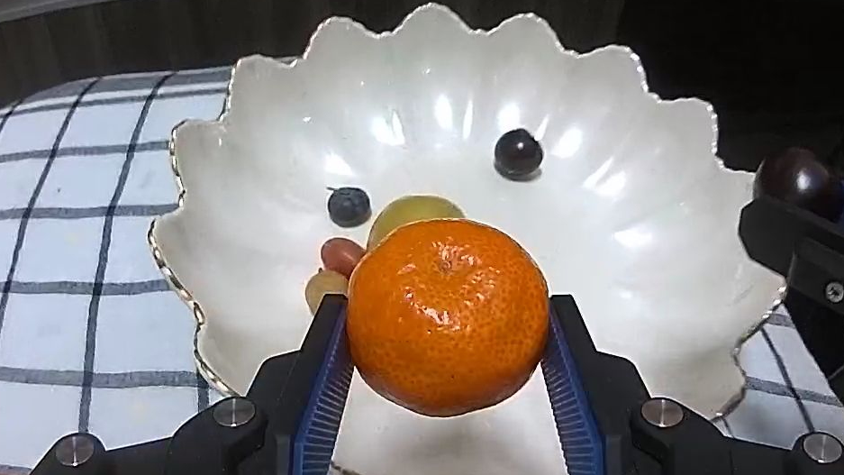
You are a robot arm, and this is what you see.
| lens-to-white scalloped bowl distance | 29.6 cm. |
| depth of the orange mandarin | 9.9 cm. |
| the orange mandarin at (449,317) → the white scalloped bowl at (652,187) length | 22.9 cm. |
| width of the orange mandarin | 4.0 cm. |
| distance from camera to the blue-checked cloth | 23.3 cm. |
